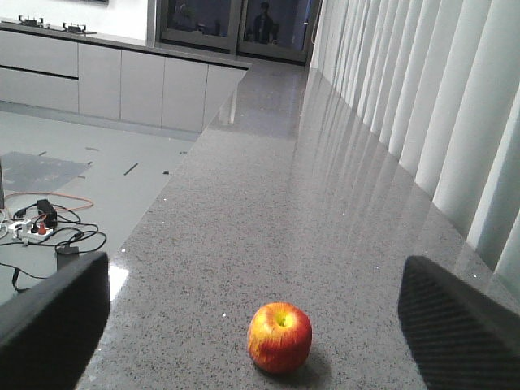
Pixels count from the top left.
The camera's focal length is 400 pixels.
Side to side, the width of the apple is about 0.07 meters.
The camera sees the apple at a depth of 0.43 meters.
